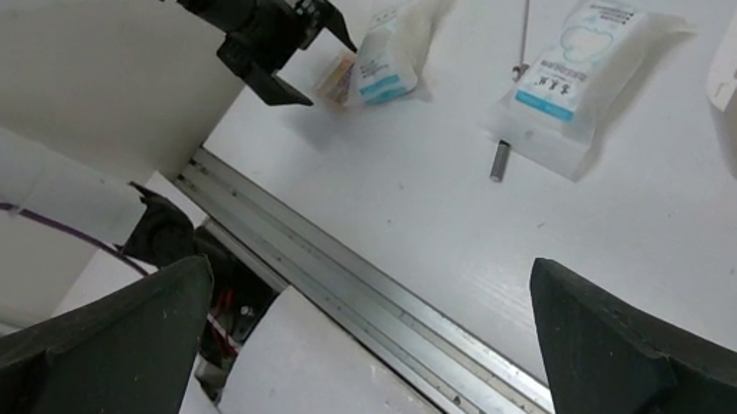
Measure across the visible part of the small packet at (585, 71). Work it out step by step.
True span ≈ 15.8 cm
Opposite edges: (524, 156), (633, 6)
Apparent span = sqrt((633 - 524)^2 + (156 - 6)^2) = 185 px
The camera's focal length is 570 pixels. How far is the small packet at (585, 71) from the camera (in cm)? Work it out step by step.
Depth = focal length * true span / apparent span = 570 * 15.8 / 185 = 48.7 cm
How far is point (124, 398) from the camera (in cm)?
10.2
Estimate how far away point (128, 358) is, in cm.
10.4
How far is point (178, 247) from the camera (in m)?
0.57
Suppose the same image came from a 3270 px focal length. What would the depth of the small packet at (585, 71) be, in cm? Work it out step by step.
Depth = focal length * true span / apparent span = 3270 * 15.8 / 185 = 279.3 cm
